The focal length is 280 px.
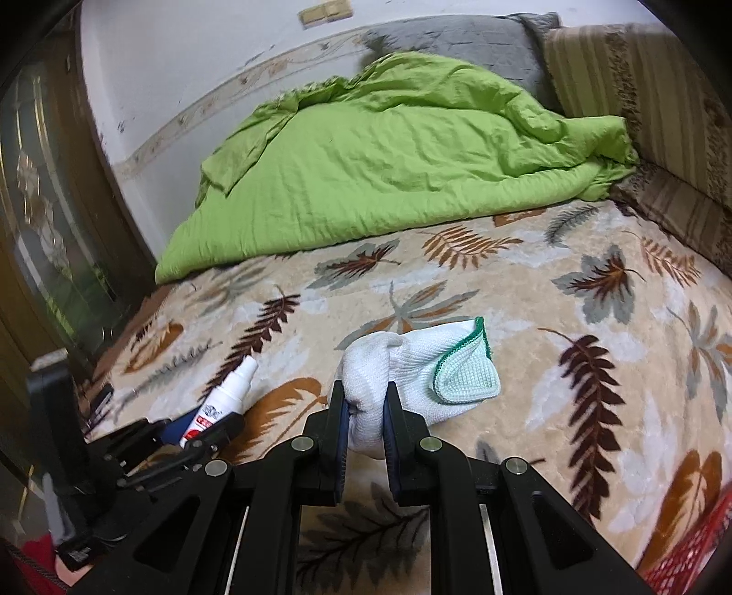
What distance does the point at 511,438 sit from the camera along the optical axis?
0.165 meters

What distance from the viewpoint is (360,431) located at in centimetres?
10.5

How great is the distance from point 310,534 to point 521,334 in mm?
248

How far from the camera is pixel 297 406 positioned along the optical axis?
253 millimetres

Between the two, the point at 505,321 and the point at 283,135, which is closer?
the point at 505,321

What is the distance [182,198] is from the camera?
897 millimetres

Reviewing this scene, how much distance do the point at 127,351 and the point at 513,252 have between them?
75.4 cm

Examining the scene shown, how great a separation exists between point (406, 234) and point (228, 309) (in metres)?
0.328

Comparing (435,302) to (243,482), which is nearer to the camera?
(243,482)

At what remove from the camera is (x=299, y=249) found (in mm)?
558

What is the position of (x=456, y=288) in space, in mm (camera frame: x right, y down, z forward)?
(117, -34, 328)

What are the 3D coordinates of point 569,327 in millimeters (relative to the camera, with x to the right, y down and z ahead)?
(206, 11, 222)

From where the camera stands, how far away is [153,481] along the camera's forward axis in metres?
0.107

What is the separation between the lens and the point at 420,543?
0.421 feet

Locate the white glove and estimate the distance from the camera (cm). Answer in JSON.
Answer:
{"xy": [412, 371], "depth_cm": 13.4}

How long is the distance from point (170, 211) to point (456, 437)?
4.157 ft

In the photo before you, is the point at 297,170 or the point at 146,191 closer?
the point at 297,170

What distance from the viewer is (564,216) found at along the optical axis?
392 mm
